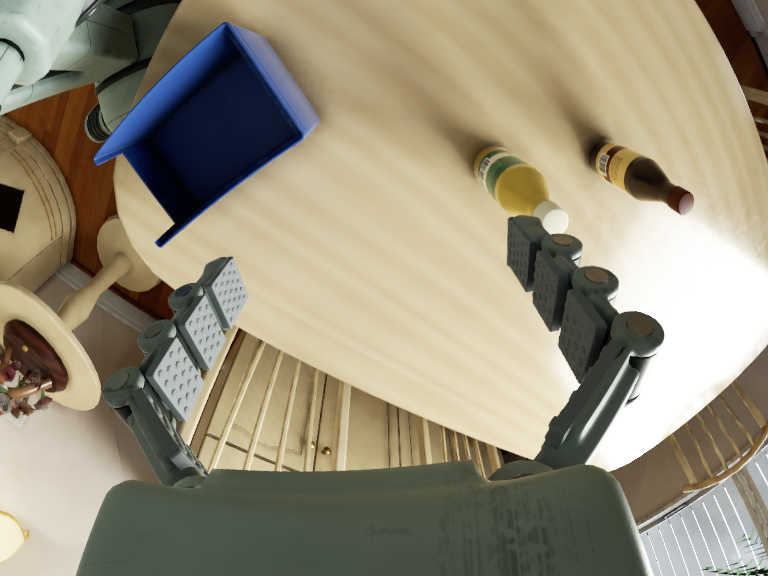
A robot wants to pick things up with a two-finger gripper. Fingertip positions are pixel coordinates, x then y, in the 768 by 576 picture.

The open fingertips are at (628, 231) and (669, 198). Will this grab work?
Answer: No

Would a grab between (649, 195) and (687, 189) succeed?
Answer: Yes

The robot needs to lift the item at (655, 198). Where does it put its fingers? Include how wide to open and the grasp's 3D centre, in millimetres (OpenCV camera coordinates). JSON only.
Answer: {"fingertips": [[663, 212], [669, 174]], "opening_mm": 48, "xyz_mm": [322, -107, 313]}

